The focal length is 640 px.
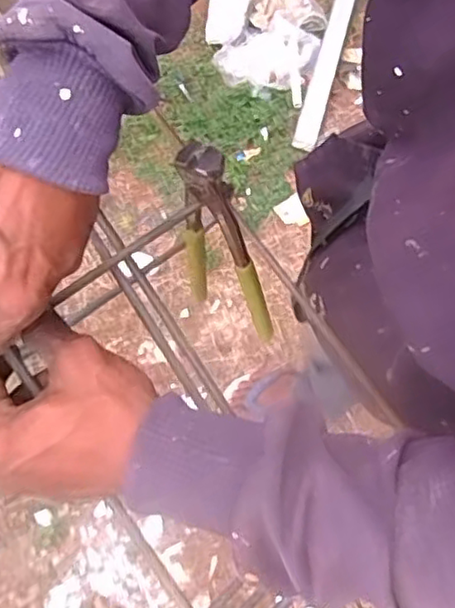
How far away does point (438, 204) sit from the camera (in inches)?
10.89

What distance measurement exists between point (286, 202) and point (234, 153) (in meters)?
0.21

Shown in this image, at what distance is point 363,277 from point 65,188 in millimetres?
200

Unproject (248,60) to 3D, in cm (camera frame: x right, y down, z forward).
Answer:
(5.2, -65.6, 164.9)

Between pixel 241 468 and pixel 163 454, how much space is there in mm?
40

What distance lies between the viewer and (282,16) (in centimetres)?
168.7

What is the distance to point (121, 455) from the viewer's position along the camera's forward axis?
344 millimetres

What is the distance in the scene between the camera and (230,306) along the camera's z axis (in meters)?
1.42

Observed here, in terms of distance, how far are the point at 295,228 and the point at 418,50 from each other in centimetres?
119.5

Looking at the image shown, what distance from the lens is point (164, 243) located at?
151.3 cm

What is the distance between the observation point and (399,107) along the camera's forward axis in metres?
0.33

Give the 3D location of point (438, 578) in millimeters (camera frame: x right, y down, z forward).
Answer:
(88, 109, 276)

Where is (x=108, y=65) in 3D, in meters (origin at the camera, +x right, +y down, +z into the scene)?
(-0.056, -0.112, 0.294)

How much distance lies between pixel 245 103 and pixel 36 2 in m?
1.41

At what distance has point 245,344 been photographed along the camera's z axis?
4.523 ft

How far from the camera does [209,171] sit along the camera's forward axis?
401 millimetres

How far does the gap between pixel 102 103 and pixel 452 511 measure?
0.24 m

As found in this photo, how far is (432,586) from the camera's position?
0.28 m
